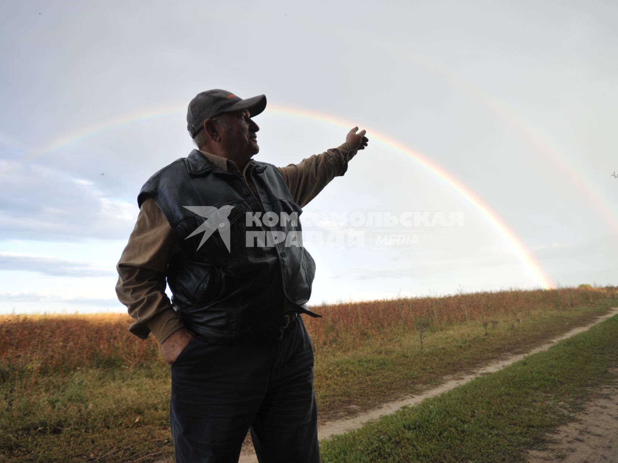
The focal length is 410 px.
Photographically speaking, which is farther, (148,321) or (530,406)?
(530,406)

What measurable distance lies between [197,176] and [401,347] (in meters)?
8.59

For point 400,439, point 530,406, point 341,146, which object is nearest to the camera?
point 341,146

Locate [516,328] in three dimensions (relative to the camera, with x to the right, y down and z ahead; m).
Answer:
(6.44, 3.00, 12.52)

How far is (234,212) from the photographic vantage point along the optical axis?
6.32ft

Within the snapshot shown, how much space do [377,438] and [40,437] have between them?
3781 millimetres

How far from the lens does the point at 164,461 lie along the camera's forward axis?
4.23 metres

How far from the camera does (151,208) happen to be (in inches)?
75.4

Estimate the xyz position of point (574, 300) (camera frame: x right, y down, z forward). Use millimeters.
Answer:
(14315, 3744, 21641)

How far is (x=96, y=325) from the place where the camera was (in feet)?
34.4

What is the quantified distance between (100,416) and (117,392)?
113 cm

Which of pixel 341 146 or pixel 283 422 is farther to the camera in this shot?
pixel 341 146

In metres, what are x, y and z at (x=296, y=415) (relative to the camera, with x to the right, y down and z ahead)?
(-0.06, 0.92, 2.05)

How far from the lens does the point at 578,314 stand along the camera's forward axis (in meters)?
17.2

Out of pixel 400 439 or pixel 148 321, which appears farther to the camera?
pixel 400 439

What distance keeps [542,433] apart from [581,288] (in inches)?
1237

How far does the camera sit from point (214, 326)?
1841 millimetres

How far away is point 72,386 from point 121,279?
5700 mm

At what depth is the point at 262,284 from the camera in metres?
1.89

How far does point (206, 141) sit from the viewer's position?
2.19 m

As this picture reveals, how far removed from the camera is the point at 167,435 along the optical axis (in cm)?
484

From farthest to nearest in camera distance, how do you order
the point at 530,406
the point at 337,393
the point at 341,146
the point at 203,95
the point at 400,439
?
the point at 337,393, the point at 530,406, the point at 400,439, the point at 341,146, the point at 203,95

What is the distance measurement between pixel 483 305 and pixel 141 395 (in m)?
14.0
